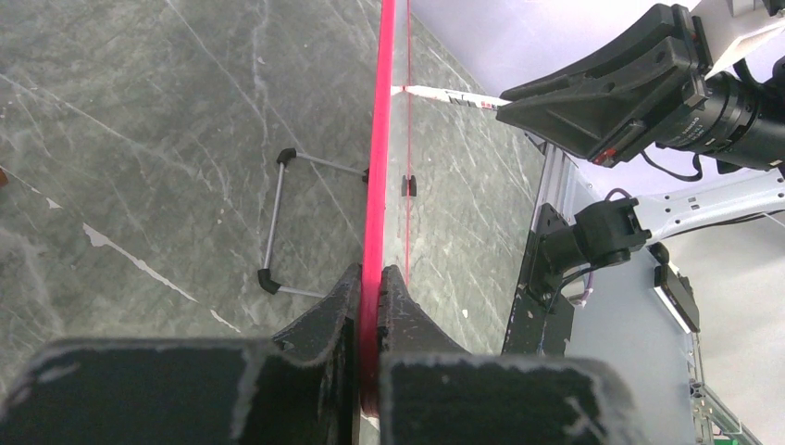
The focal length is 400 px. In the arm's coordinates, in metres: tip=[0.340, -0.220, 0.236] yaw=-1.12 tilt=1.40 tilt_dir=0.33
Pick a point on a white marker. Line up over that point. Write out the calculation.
White marker: pixel (451, 96)
Where the gripper would land: (219, 353)
Gap right in the picture ≈ 0.096 m
Gap up in the picture ≈ 0.183 m
Picture right, in the arm's axes = (cos(yaw), sin(yaw)) = (cos(-1.12), sin(-1.12)) = (0.436, -0.900)
Picture up, in the arm's axes = (-sin(yaw), cos(yaw)) = (0.900, 0.436)
Move = gap right × picture right + gap up × picture up = 0.096 × (0.436, -0.900) + 0.183 × (0.900, 0.436) = (0.207, -0.007) m
Goal = tip + move = (0.340, -0.220) + (0.207, -0.007) = (0.547, -0.227) m
Length of the move = √(0.207² + (-0.007)²) = 0.207 m
Lined up already (within 0.02 m)? 0.207 ≥ 0.02, so no
